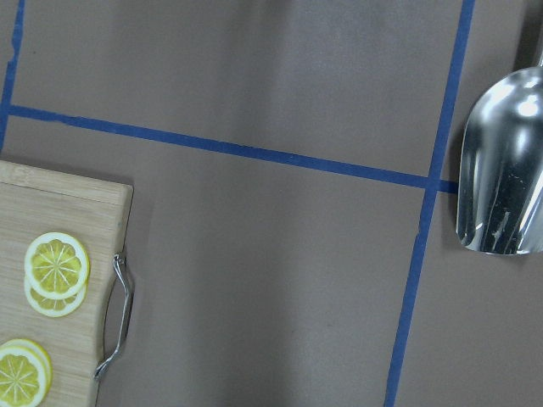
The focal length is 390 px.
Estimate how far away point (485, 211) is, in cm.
32.0
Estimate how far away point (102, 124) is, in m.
0.365
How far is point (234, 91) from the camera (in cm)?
35.3
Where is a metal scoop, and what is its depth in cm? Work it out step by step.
Pixel: (502, 169)
Opposite edges: (499, 80), (499, 253)
Apparent size = 253 - 80 = 173 px
True size ≈ 13.9 cm
Depth = focal length × true size / apparent size = 390 × 13.9 / 173 = 31.3 cm
